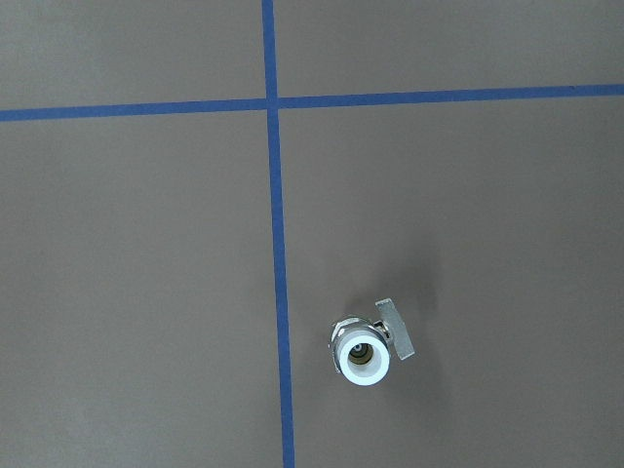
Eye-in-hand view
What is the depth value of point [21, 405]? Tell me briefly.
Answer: The camera is 15.2 inches from point [21, 405].
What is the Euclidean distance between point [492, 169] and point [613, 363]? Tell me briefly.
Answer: It's about 7.8 inches.
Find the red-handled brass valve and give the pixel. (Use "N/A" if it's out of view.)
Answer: N/A
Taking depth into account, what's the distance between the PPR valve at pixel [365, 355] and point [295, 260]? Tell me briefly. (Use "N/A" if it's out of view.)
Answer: I'd say 3.8 inches.
